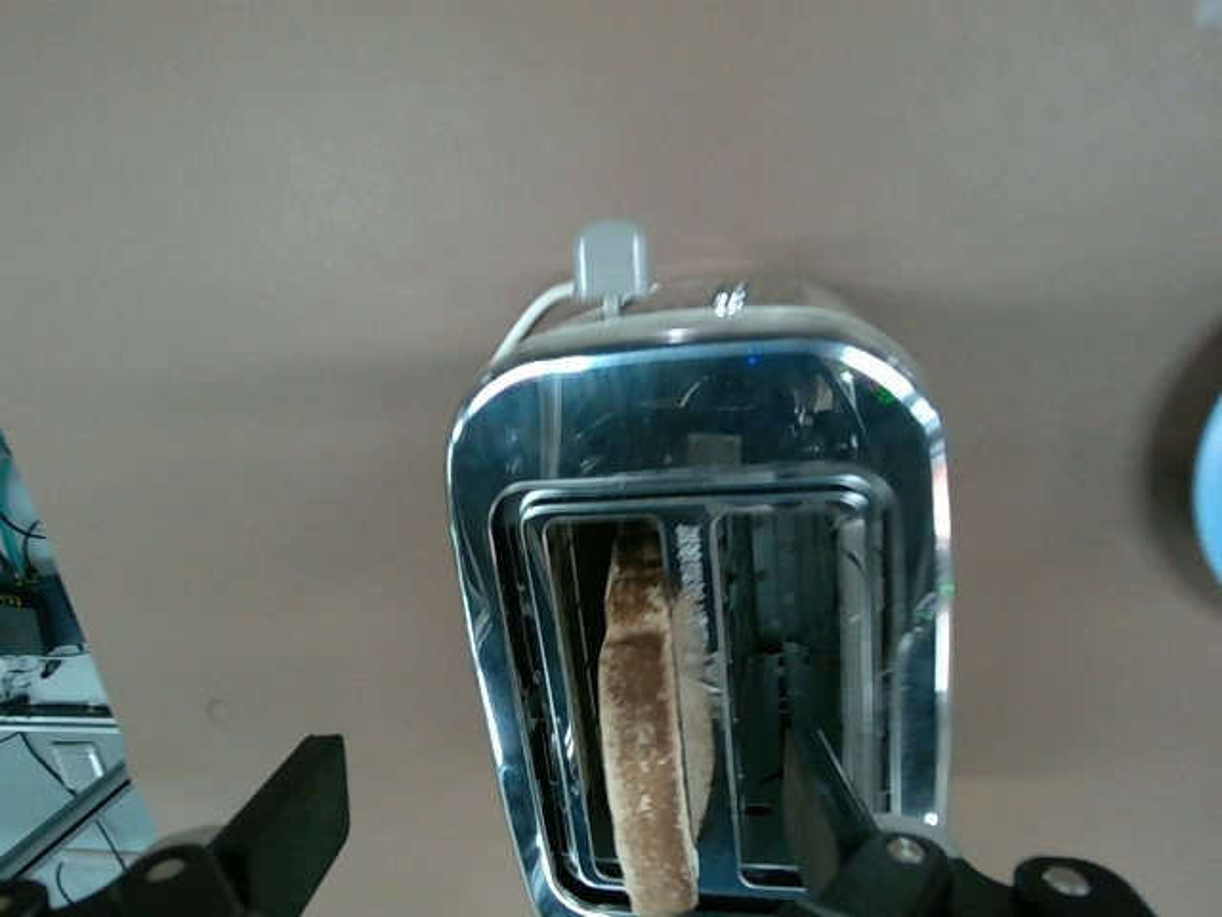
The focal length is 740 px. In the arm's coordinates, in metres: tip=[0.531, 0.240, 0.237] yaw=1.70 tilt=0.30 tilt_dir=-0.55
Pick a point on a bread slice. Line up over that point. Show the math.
Bread slice: at (655, 711)
Going straight down, the gripper lands at: (622, 608)
Error right in the image ≈ 0.014 m
Error up in the image ≈ -0.016 m
Image right, in the arm's axes = (cos(yaw), sin(yaw)) = (cos(1.70), sin(1.70)) = (-0.129, 0.992)
Image up, in the arm's axes = (-sin(yaw), cos(yaw)) = (-0.992, -0.129)
Move = error right * image right + error up * image up = 0.014 * (-0.129, 0.992) + (-0.016) * (-0.992, -0.129) = (0.014, 0.016) m
New position = tip + move = (0.531, 0.240) + (0.014, 0.016) = (0.545, 0.256) m
Distance to move = sqrt(0.014^2 + 0.016^2) = 0.021 m
Lined up before moving (within 0.02 m)? 0.021 >= 0.02, so no
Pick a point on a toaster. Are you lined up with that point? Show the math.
Toaster: at (697, 467)
Going straight down, the gripper lands at: (622, 608)
Error right in the image ≈ 0.022 m
Error up in the image ≈ 0.044 m
Image right, in the arm's axes = (cos(yaw), sin(yaw)) = (cos(1.70), sin(1.70)) = (-0.129, 0.992)
Image up, in the arm's axes = (-sin(yaw), cos(yaw)) = (-0.992, -0.129)
Move = error right * image right + error up * image up = 0.022 * (-0.129, 0.992) + 0.044 * (-0.992, -0.129) = (-0.046, 0.016) m
New position = tip + move = (0.531, 0.240) + (-0.046, 0.016) = (0.485, 0.256) m
Distance to move = sqrt((-0.046)^2 + 0.016^2) = 0.049 m
Lined up (within 0.02 m)? 0.049 >= 0.02, so no
